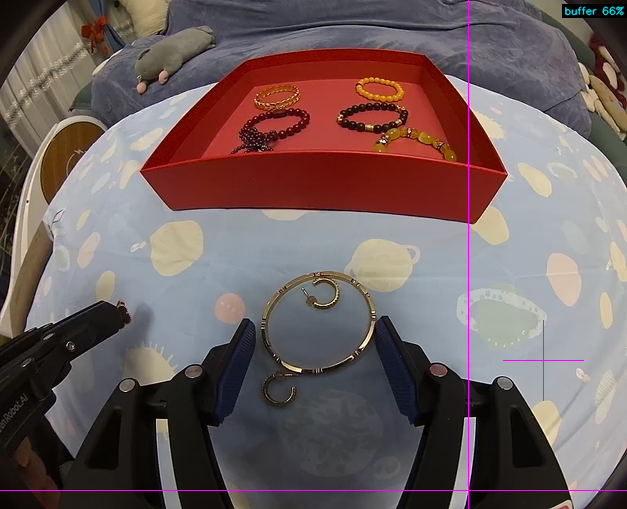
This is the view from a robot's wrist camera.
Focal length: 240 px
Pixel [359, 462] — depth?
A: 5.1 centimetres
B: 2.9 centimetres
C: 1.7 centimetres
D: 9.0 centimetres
D

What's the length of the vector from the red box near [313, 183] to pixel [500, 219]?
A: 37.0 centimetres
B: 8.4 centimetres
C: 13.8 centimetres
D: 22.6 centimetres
C

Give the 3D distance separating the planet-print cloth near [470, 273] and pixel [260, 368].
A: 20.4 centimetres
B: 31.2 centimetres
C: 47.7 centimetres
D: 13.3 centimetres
D

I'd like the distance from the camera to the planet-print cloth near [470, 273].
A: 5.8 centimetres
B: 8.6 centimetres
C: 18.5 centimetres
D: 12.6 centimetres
D

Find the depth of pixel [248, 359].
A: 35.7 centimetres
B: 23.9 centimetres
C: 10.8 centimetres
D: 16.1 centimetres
C

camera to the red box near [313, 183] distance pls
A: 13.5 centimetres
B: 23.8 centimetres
A

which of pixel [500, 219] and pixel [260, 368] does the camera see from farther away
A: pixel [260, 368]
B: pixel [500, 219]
B

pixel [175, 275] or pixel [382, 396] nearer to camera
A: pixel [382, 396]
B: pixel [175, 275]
A

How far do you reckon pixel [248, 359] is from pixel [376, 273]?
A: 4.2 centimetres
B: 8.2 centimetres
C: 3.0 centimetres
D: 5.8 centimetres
B

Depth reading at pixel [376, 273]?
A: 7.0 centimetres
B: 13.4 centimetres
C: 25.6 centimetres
B

